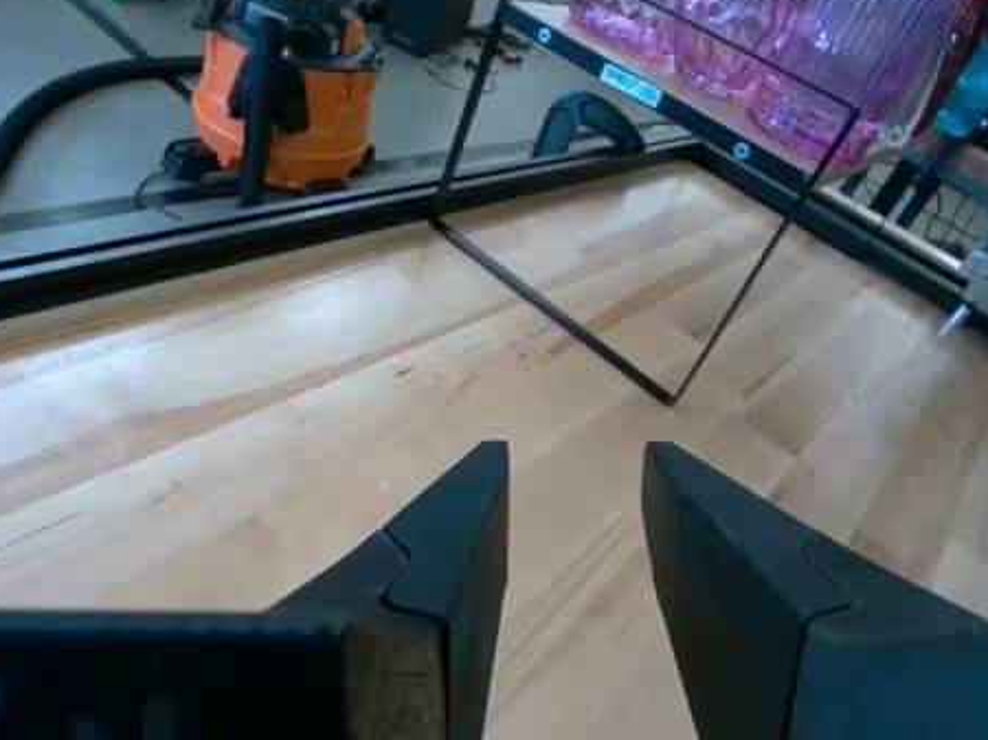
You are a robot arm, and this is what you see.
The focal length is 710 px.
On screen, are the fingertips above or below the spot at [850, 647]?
above
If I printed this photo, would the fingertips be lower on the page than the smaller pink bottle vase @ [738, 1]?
yes
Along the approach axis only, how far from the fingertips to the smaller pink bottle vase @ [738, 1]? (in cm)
around 29.8 cm
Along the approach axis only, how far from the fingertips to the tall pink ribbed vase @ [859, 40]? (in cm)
around 26.2 cm
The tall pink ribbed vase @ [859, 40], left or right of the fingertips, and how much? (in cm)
right 14.6 cm
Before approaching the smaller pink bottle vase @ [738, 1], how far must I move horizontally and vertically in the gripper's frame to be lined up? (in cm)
right 9.8 cm and up 10.0 cm
